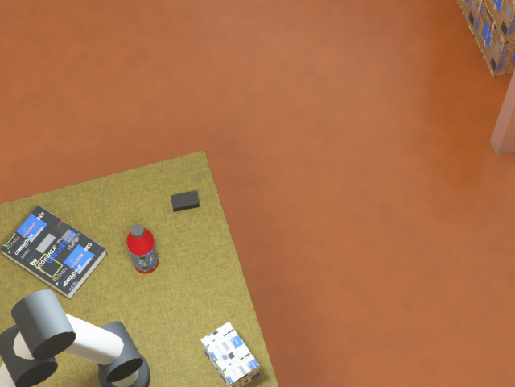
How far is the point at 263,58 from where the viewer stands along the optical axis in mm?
3709

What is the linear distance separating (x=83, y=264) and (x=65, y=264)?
4.3 cm

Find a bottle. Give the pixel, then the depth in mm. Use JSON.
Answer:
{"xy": [142, 249], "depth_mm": 2466}

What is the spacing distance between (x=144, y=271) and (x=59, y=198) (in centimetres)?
30.7

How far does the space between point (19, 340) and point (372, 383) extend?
1.416 m

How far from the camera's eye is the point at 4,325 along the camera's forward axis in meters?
2.525

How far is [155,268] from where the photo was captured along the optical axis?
2.580 metres

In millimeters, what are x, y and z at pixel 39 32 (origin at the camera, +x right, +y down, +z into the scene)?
(-771, -569, 3779)

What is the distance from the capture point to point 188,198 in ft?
8.693

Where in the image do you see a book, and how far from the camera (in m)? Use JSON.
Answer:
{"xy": [54, 251], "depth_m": 2.578}

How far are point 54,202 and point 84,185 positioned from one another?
0.290ft

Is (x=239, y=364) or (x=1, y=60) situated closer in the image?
(x=239, y=364)

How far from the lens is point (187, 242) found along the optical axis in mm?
2617

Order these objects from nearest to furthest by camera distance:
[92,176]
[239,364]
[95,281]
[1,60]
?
1. [239,364]
2. [95,281]
3. [92,176]
4. [1,60]

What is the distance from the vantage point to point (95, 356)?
217.4 cm

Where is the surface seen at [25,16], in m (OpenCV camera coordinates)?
(-0.830, -0.632, 3.813)

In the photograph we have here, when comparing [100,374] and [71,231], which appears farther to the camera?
[71,231]

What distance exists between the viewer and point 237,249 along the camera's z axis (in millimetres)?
3372

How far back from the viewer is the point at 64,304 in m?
2.547
